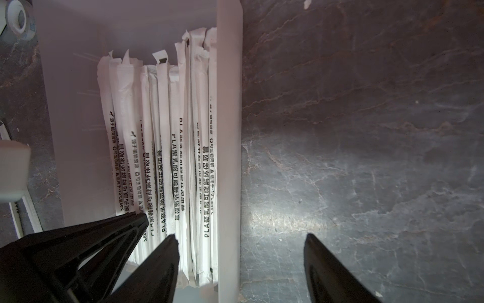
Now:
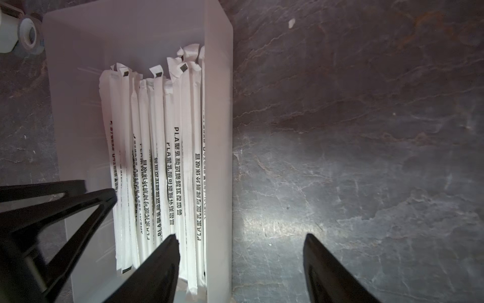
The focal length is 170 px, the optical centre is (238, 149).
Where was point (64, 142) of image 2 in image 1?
[61, 134]
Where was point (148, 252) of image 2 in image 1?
[152, 249]
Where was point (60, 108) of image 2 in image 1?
[55, 96]
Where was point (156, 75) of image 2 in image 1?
[159, 61]
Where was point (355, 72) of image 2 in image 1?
[375, 57]
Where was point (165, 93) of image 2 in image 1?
[171, 81]
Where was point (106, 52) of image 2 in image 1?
[104, 37]
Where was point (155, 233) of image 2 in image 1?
[159, 229]
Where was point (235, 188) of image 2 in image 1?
[244, 182]
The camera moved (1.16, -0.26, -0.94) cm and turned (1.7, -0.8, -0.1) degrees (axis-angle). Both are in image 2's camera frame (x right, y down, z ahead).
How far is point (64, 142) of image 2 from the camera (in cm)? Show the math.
Match in image 1: (61, 134)
Lens distortion: small
With the camera's turn undone = (61, 134) rotated by (-1.7, 0.8, 0.1) degrees = (66, 139)
Shift in y = 139 - 142 = -3 px, too small to triangulate
Estimated depth: about 17.9 cm
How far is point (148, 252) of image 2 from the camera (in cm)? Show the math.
Match in image 1: (152, 249)
Lens distortion: small, but non-square pixels can throw off triangulation
Estimated depth: about 21.7 cm
